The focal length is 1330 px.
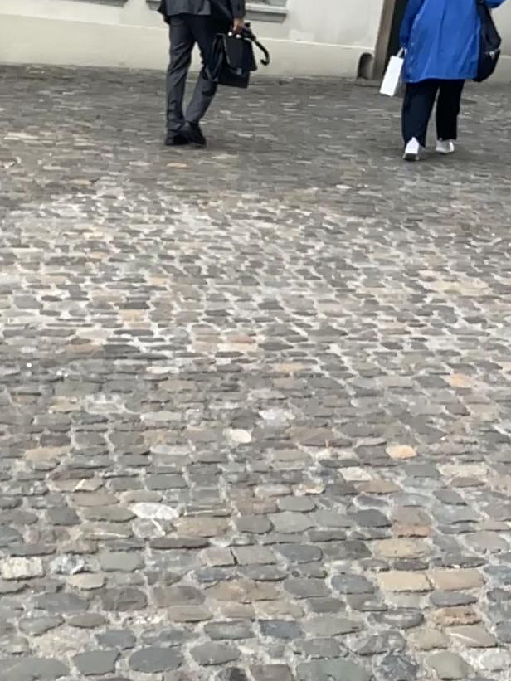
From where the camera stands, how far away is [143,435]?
3.61 m

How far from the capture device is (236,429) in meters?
3.72

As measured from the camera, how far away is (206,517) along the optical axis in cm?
315

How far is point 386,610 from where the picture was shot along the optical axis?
279cm

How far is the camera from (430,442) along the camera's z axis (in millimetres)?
3784

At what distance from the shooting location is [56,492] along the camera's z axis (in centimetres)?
320
